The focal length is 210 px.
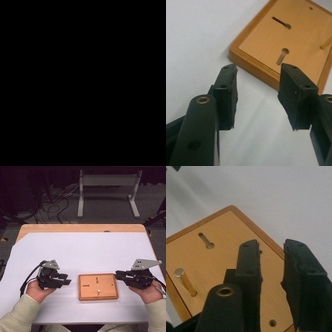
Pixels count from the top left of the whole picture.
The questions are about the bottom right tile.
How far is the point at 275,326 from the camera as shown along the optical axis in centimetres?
18.0

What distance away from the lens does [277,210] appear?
0.292 meters

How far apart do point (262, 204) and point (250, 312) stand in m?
0.242

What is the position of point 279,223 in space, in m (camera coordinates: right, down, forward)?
(0.040, -0.033, 0.276)

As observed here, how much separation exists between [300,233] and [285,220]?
1.09 inches

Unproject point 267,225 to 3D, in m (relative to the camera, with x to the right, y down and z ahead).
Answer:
(0.024, -0.031, 0.276)

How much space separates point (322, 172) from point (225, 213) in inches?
7.25

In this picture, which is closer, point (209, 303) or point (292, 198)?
point (209, 303)

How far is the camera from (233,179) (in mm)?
340

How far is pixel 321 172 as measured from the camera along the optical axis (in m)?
0.337

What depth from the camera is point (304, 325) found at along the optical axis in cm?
7.3

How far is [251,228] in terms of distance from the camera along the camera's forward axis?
0.813 ft

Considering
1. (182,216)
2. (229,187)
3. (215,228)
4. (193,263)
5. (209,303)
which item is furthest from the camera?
(229,187)

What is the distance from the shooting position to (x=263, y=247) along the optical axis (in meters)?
0.230

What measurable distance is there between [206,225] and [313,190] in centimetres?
16.8

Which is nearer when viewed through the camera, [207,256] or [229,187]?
[207,256]

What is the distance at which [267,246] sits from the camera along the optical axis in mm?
230
